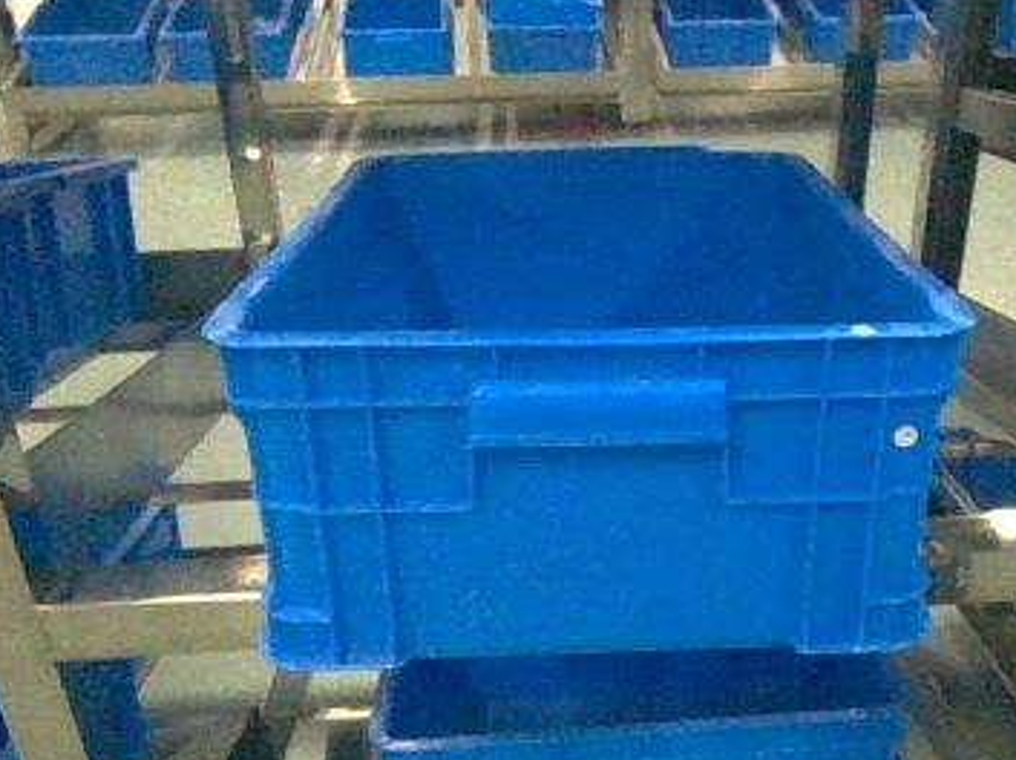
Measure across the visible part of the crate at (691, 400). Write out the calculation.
Real span ≈ 29.9 cm
Opposite edges: (239, 413), (947, 394)
Apparent span = √((947 - 239)² + (413 - 394)²) = 708 px
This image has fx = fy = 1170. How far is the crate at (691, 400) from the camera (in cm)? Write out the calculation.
Depth = focal length · real span / apparent span = 1170 · 29.9 / 708 = 49.4 cm
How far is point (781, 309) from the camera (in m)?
0.874
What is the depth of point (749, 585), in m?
0.538
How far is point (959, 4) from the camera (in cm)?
115.2
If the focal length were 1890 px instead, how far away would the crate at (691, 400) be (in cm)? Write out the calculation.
Depth = focal length · real span / apparent span = 1890 · 29.9 / 708 = 79.8 cm
